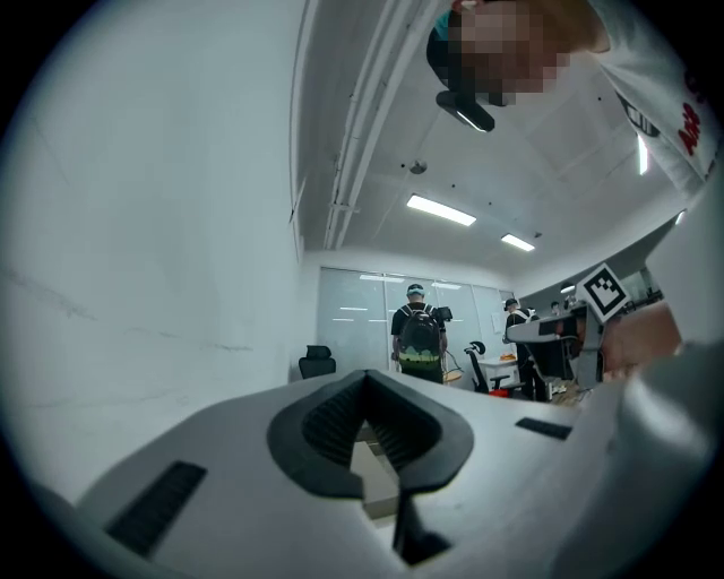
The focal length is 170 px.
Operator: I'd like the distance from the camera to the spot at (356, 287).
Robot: The spot at (356, 287) has a depth from the camera of 253 centimeters.
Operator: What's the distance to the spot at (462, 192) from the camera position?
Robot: The spot at (462, 192) appears at a camera distance of 251 centimeters.
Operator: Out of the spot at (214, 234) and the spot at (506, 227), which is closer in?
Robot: In the comparison between the spot at (214, 234) and the spot at (506, 227), the closer to the camera is the spot at (214, 234).
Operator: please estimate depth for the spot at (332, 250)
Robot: From where the picture was taken, the spot at (332, 250) is about 261 centimeters away.
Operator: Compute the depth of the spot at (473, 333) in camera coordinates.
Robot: The spot at (473, 333) sits 283 centimeters from the camera.
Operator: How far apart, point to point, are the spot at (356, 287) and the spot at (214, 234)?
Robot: The estimated distance from the spot at (214, 234) to the spot at (356, 287) is 222 centimeters.
